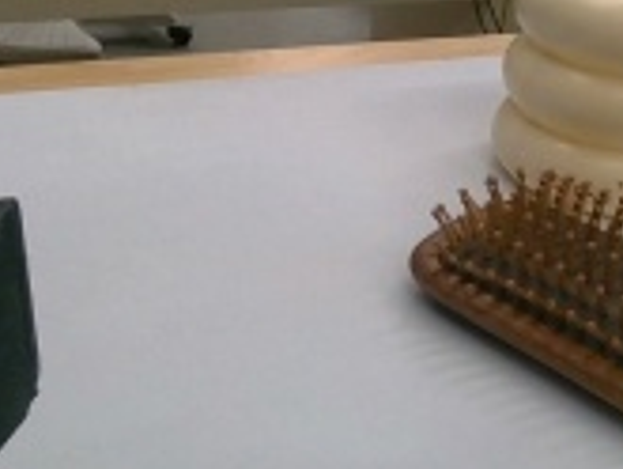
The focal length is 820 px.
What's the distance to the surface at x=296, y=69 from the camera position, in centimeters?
The depth is 50.1 cm.
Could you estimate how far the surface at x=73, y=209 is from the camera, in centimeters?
34.1 cm or so.
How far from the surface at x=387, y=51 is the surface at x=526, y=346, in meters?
The distance is about 0.370 m.
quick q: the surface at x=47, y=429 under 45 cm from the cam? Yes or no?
Yes.
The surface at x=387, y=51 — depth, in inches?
Roughly 23.4 in.
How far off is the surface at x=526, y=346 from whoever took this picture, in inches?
About 10.4 in.
